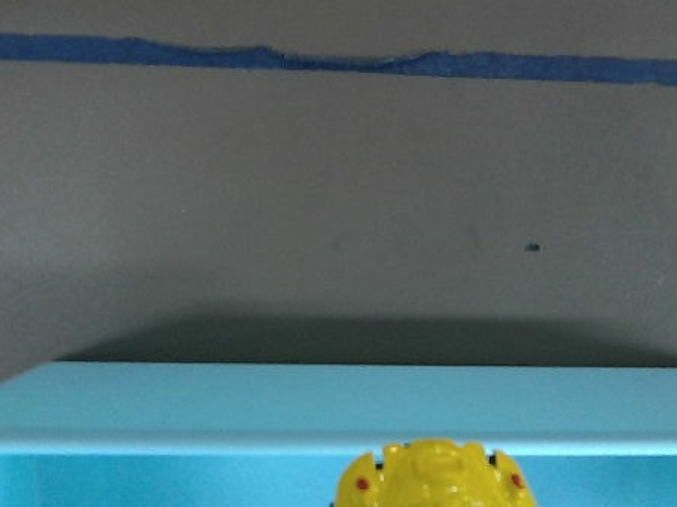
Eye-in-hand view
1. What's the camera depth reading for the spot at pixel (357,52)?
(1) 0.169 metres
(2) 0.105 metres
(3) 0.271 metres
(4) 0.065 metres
(3)
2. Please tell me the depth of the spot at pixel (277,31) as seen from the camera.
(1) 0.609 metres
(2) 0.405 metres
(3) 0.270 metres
(3)
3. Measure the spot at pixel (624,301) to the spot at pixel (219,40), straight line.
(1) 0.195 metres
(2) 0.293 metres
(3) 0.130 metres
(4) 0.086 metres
(1)
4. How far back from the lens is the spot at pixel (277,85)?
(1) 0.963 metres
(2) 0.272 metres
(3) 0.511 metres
(2)
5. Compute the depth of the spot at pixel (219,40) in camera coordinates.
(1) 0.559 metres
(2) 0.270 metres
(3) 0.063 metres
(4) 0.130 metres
(2)
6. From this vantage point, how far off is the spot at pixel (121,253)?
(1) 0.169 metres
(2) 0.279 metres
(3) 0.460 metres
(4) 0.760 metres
(2)
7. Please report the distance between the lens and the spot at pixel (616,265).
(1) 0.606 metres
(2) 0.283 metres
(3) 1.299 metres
(2)
